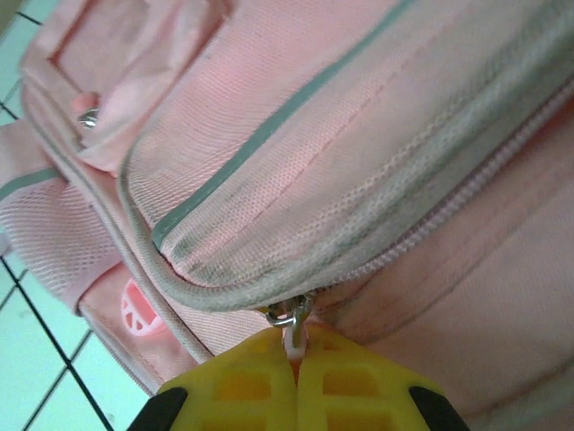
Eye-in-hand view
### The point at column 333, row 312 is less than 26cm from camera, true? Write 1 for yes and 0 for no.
1

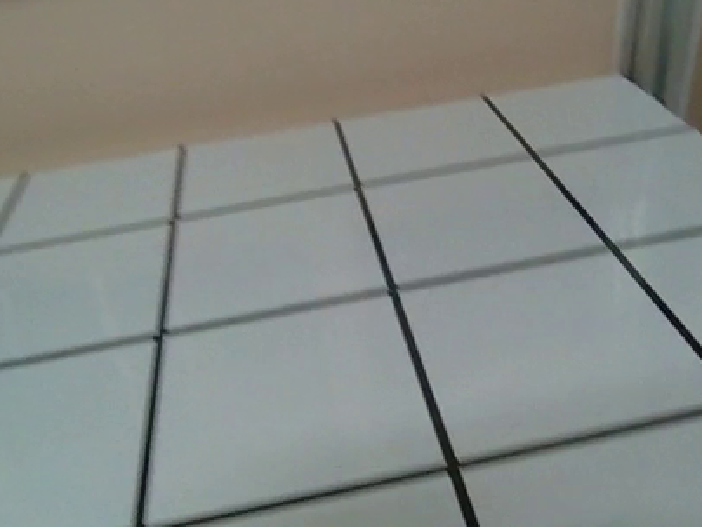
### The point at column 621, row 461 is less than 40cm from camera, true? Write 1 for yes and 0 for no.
1

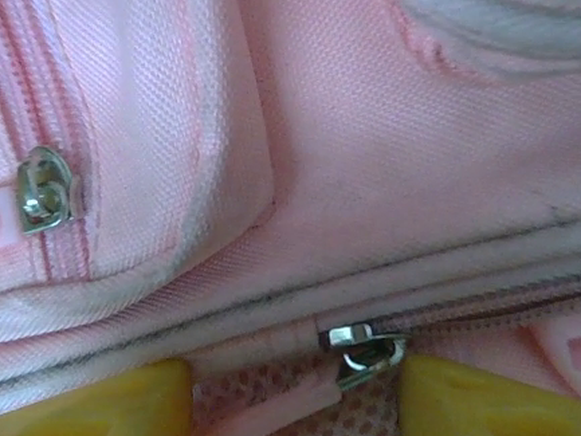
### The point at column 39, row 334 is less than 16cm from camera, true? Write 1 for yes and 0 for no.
1

